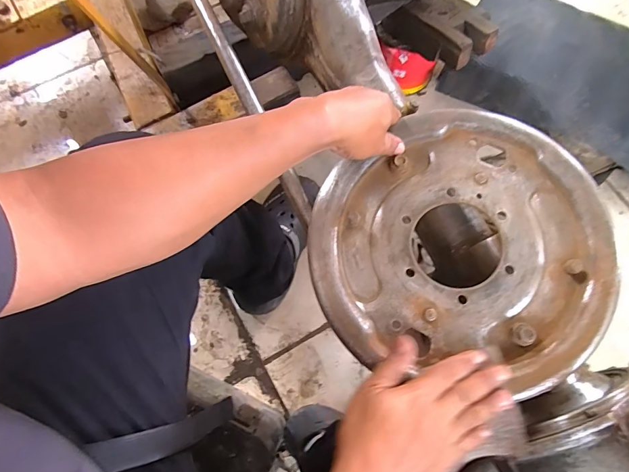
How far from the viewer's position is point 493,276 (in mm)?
378

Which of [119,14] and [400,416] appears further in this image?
[119,14]

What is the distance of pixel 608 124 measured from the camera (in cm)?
66.6

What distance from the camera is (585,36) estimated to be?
0.73 metres

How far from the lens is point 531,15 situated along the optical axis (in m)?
0.75

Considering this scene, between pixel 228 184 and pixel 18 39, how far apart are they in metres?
0.73

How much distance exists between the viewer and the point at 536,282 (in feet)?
1.22

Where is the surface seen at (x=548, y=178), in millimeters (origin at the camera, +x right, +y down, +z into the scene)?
(248, -61, 393)

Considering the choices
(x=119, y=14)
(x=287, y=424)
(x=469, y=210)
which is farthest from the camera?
(x=119, y=14)

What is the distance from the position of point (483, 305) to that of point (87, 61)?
3.230 ft

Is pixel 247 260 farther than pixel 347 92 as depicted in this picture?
Yes

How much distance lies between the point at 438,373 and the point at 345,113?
0.788ft

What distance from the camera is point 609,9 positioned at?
90.3 cm

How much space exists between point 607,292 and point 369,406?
25.2 cm

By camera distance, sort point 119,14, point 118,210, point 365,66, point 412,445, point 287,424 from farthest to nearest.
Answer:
point 119,14
point 287,424
point 365,66
point 412,445
point 118,210

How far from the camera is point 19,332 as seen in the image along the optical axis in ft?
0.97

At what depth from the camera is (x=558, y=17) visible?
0.76m

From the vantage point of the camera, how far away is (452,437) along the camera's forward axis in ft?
1.04

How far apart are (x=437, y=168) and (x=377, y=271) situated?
0.13 metres

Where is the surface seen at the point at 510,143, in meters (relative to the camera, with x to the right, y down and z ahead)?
(0.215, -0.101, 0.406)

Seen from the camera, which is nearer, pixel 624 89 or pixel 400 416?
pixel 400 416

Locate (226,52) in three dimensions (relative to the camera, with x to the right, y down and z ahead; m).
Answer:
(-0.110, -0.229, 0.473)

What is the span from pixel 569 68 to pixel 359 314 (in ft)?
2.20
